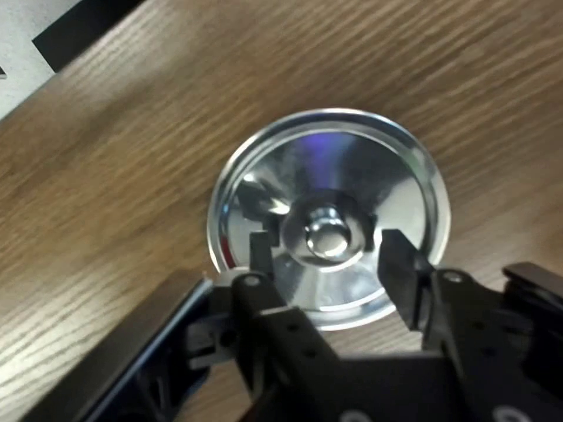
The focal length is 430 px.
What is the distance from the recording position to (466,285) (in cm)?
12.8

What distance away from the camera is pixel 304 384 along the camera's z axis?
0.277 ft

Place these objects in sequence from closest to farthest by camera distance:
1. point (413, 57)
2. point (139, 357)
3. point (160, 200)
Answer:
1. point (139, 357)
2. point (413, 57)
3. point (160, 200)

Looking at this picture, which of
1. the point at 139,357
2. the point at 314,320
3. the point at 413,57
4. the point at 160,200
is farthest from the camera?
the point at 314,320

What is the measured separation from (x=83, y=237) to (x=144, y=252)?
1.10 inches

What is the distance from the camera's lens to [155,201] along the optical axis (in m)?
0.183

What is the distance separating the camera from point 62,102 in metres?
0.169

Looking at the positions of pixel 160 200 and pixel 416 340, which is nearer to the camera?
pixel 160 200

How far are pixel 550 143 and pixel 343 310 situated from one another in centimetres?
10.7

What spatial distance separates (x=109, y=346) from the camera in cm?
9.4

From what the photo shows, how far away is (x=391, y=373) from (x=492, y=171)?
0.376 feet

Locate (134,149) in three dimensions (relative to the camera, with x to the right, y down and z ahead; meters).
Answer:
(-0.061, -0.026, 0.175)

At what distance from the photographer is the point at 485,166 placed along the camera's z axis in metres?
0.176

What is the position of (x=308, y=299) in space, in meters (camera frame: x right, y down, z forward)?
(0.012, 0.040, 0.195)

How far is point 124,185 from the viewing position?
180 millimetres

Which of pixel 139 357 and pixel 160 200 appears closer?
pixel 139 357

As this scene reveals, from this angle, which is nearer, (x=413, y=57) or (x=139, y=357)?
(x=139, y=357)

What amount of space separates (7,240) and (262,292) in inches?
5.38

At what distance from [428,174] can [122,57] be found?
5.05 inches

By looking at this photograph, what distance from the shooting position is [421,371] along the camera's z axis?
0.318ft

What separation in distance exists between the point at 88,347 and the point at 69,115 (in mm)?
115

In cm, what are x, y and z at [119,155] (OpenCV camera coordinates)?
(-6.7, -2.3, 17.6)

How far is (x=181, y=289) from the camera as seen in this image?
0.381 feet
